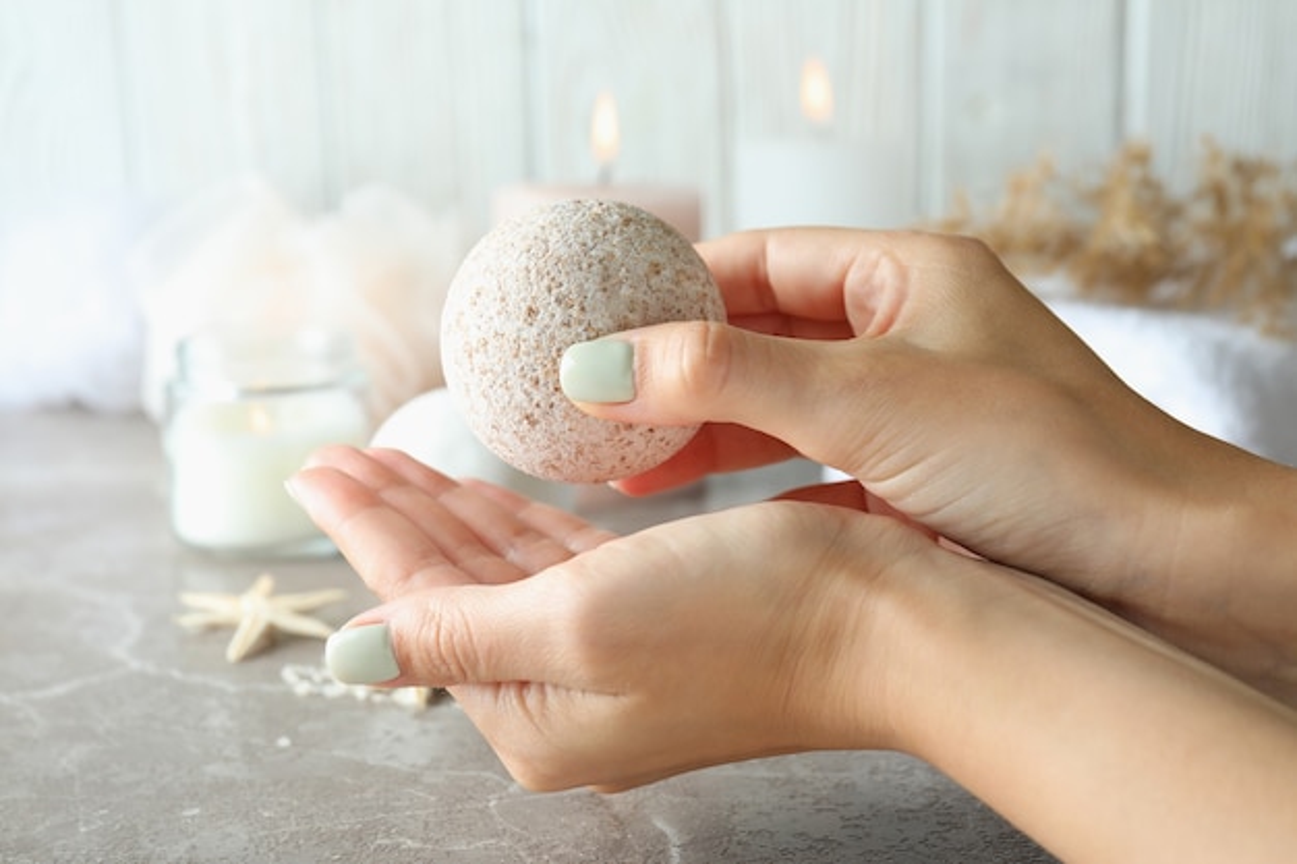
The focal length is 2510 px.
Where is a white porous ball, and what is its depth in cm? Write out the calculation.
Position in the image: (556, 313)
Edges: (508, 463), (622, 204)
Size in pixels = √((622 - 508)² + (463 - 204)²) = 283 px
Physical size ≈ 7.3 cm
Depth = focal length · physical size / size in pixels = 2510 · 7.3 / 283 = 64.7 cm
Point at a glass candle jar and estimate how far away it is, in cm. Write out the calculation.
Position in the image: (255, 436)
Edges: (208, 550), (299, 332)
Size in pixels = √((299 - 208)² + (550 - 332)²) = 236 px
Physical size ≈ 8.1 cm
Depth = focal length · physical size / size in pixels = 2510 · 8.1 / 236 = 86.1 cm
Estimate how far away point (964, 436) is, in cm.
63.7
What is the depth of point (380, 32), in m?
1.120
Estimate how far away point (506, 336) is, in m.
0.641
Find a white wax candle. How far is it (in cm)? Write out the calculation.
Position in the image: (637, 195)
Edges: (496, 193), (701, 208)
Size in pixels = √((701 - 496)² + (208 - 193)²) = 206 px
Physical size ≈ 7.8 cm
Depth = focal length · physical size / size in pixels = 2510 · 7.8 / 206 = 95.0 cm
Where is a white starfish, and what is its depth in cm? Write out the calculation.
Position in the image: (257, 614)
Edges: (177, 618), (344, 595)
Size in pixels = √((344 - 177)² + (618 - 595)²) = 169 px
Physical size ≈ 5.2 cm
Depth = focal length · physical size / size in pixels = 2510 · 5.2 / 169 = 77.2 cm
